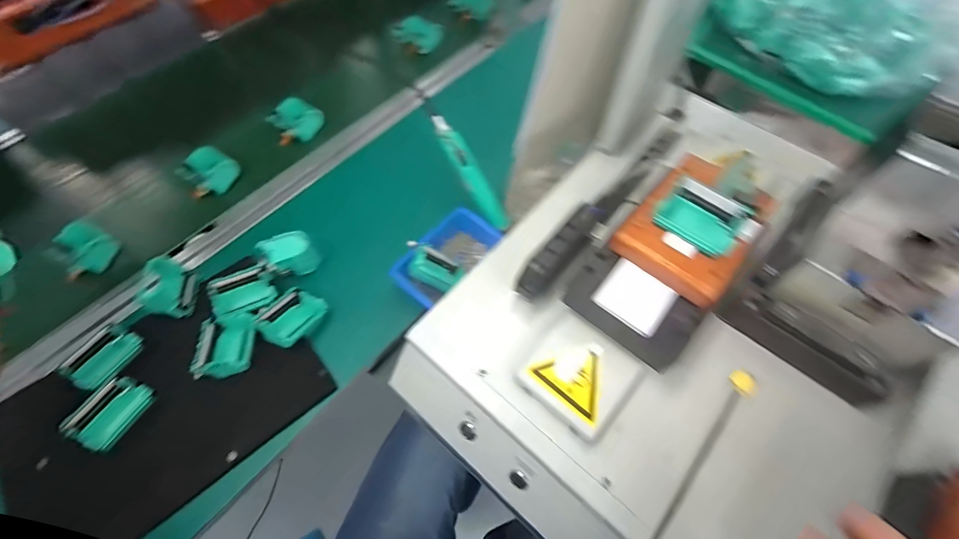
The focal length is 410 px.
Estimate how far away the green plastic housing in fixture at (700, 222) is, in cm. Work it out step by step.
Edges: (672, 189), (751, 237)
Physical size ≈ 8.7 cm
Apparent size = √((751 − 672)² + (237 − 189)²) = 92 px
Depth = focal length × physical size / apparent size = 410 × 8.7 / 92 = 38.8 cm
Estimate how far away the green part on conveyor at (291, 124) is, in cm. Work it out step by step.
Edges: (315, 107), (280, 145)
Physical size ≈ 9.2 cm
Apparent size = √((315 − 280)² + (145 − 107)²) = 52 px
Depth = focal length × physical size / apparent size = 410 × 9.2 / 52 = 72.5 cm
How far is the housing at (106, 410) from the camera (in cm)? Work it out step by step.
Edges: (82, 446), (144, 384)
Physical size ≈ 10.1 cm
Apparent size = √((144 − 82)² + (446 − 384)²) = 88 px
Depth = focal length × physical size / apparent size = 410 × 10.1 / 88 = 47.1 cm
